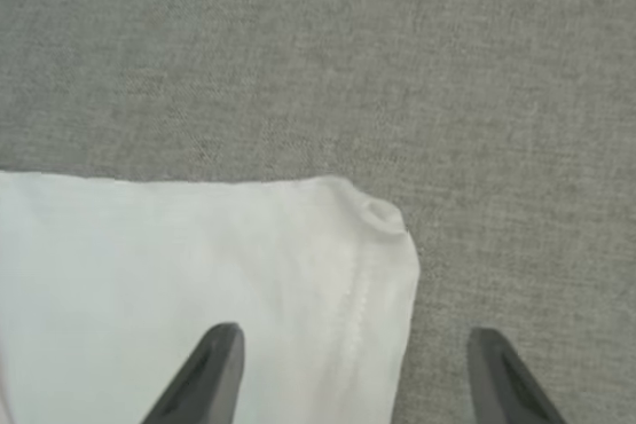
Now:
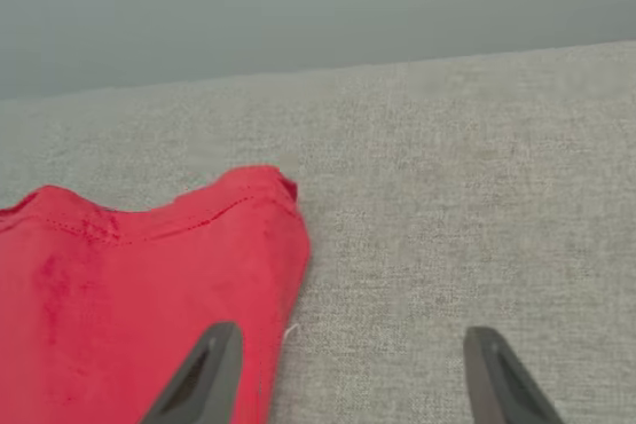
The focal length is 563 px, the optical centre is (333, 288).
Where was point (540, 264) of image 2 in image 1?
out of view
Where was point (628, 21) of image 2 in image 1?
out of view
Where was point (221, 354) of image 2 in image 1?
on the gripper
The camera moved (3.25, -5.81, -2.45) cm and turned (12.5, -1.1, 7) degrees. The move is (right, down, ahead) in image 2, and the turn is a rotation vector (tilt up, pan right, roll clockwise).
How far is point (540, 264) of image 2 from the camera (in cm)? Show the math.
In image 1: out of view, so can't triangulate
Estimated depth ≈ 19.6 cm
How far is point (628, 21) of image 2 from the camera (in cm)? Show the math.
In image 1: out of view, so can't triangulate
Estimated depth ≈ 42.1 cm
